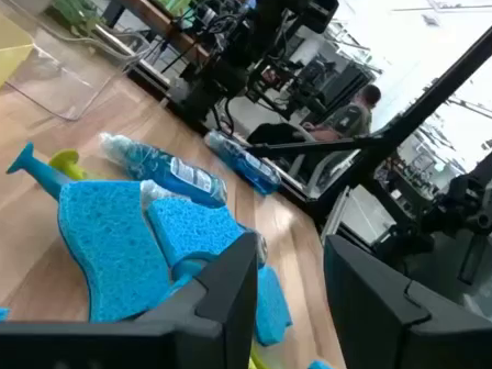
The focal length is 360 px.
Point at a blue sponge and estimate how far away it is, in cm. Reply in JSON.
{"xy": [110, 241], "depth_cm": 26.1}
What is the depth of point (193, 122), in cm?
80.6
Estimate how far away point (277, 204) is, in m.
0.798
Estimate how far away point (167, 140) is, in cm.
65.8
